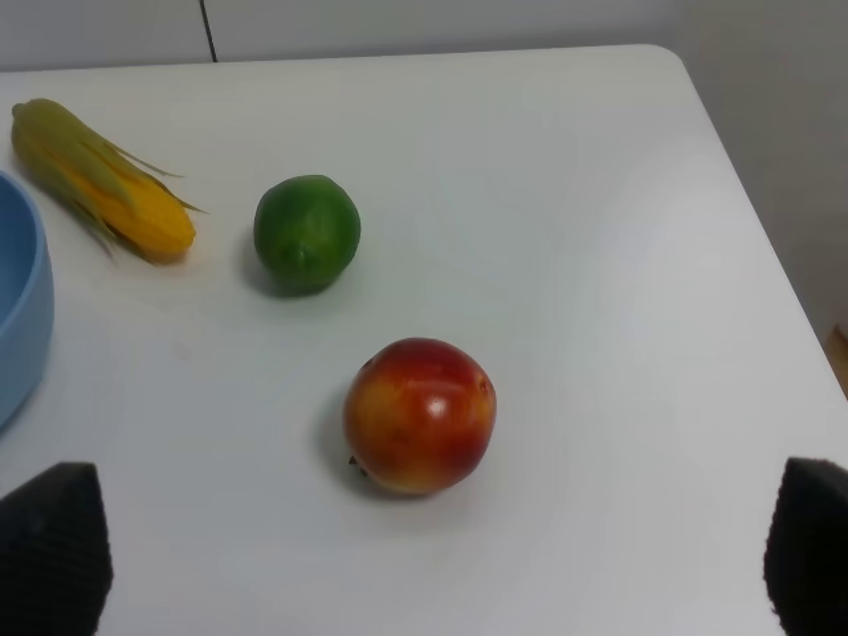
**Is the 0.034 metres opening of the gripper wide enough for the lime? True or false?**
False.

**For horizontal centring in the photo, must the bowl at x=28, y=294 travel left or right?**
Right.

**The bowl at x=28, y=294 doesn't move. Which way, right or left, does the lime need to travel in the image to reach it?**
Left.

